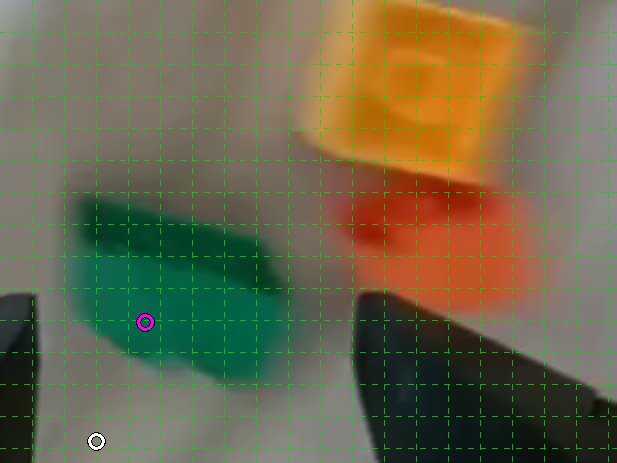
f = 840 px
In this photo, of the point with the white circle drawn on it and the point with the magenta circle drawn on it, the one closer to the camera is the point with the magenta circle drawn on it.
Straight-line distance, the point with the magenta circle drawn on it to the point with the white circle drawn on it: 2.2 in.
